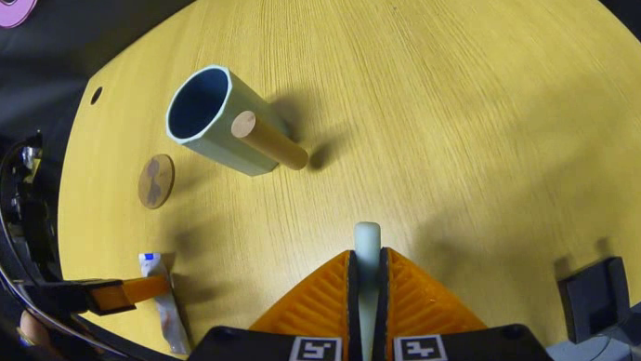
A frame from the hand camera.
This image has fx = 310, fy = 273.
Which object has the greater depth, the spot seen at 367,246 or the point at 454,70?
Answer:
the point at 454,70
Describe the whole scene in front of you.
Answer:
I see a light wooden table with a pale grey-green cup that has a brown handle, and a small round brown disc beside it. Orange gripper fingers at the bottom hold a pale rod-like object, and another orange-tipped gripper at the left is by a white tube. A small black object sits near the right edge.
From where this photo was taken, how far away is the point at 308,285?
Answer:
about 0.118 meters
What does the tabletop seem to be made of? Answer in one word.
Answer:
Wood
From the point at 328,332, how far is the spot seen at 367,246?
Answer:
about 0.063 meters
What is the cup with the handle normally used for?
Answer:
It is normally used for holding drinks.
